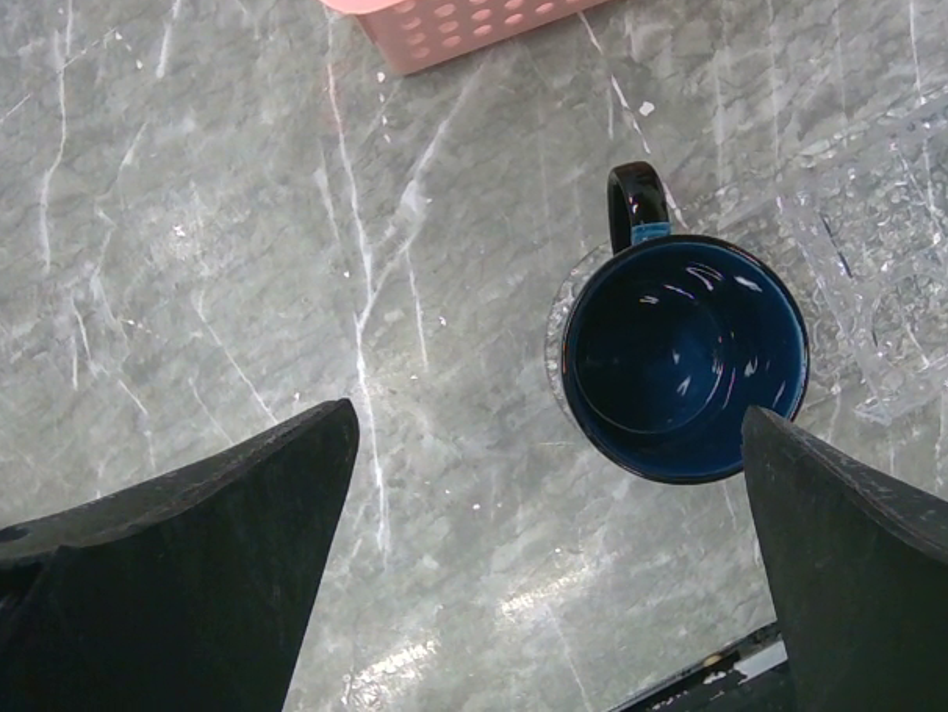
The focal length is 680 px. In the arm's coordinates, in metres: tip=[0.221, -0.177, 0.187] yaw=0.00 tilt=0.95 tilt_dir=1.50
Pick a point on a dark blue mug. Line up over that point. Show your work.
Dark blue mug: pixel (684, 352)
Where the gripper would land: (526, 396)
Gap right in the image ≈ 0.072 m
Gap up in the image ≈ 0.021 m
Image right, in the arm's axes = (cos(yaw), sin(yaw)) = (cos(0.00), sin(0.00)) = (1.000, 0.000)
Image up, in the arm's axes = (-sin(yaw), cos(yaw)) = (0.000, 1.000)
Move = gap right × image right + gap up × image up = 0.072 × (1.000, 0.000) + 0.021 × (0.000, 1.000) = (0.072, 0.021) m
New position = tip + move = (0.221, -0.177) + (0.072, 0.021) = (0.293, -0.156) m
Length of the move = √(0.072² + 0.021²) = 0.075 m
Already lined up (within 0.02 m)? 0.075 ≥ 0.02, so no
